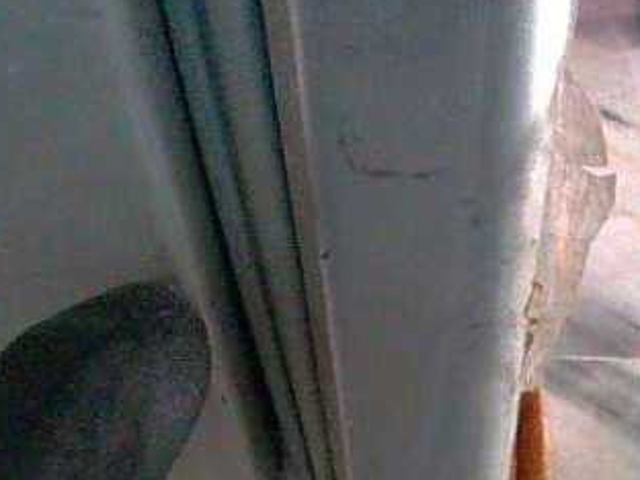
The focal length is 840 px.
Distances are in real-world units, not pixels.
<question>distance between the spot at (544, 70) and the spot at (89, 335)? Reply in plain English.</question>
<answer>Straight line: 53mm.</answer>
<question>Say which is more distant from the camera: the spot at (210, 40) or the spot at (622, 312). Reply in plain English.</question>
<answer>The spot at (622, 312) is deeper.</answer>
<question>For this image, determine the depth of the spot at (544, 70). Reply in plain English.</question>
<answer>It's roughly 86mm from the lens.</answer>
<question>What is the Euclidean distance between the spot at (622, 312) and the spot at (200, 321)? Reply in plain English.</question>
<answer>Roughly 999mm.</answer>
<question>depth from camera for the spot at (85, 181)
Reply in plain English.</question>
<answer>Close to 96mm.</answer>
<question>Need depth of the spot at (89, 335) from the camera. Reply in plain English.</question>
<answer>Its depth is about 84mm.</answer>
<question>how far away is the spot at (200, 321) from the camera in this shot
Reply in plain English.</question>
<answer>Approximately 105mm.</answer>
